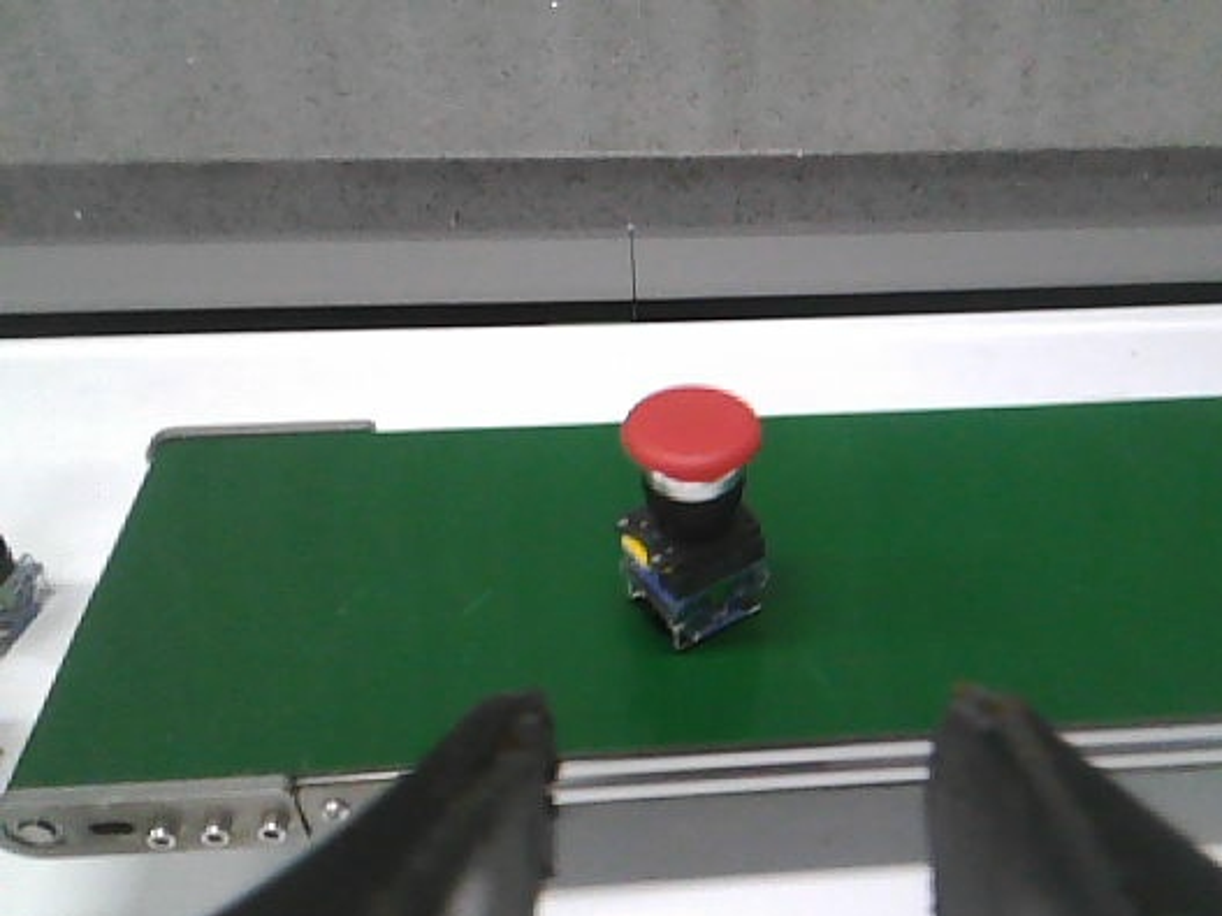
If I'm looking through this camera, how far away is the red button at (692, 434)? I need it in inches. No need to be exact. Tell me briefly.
Along the camera's viewing axis, the red button at (692, 434) is 12 inches out.
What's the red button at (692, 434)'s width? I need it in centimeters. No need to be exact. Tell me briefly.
The real-world width of the red button at (692, 434) is close to 4 centimeters.
